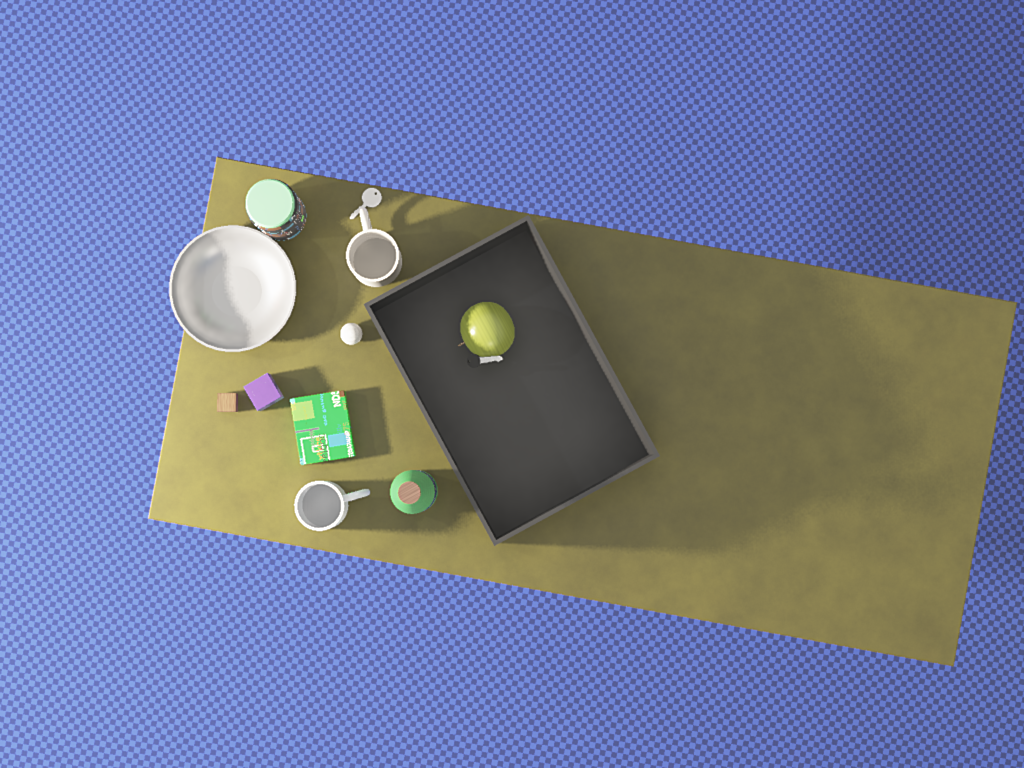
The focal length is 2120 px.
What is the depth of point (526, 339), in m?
3.043
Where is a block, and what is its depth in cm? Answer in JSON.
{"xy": [227, 402], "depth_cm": 301.6}
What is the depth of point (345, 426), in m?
3.014
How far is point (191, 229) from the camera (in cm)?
385.3
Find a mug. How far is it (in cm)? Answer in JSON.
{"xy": [324, 504], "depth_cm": 303.3}
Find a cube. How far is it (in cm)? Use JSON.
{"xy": [263, 392], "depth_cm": 300.4}
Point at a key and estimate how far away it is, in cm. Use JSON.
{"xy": [368, 200], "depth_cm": 305.0}
